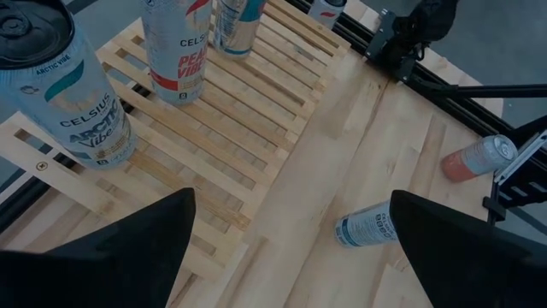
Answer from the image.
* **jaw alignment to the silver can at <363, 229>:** Right by 12.0 centimeters; down by 18.7 centimeters
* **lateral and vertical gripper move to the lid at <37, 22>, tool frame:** Left by 13.7 centimeters; up by 7.2 centimeters
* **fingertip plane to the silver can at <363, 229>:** 25.4 centimeters
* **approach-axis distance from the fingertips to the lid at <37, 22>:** 6.4 centimeters
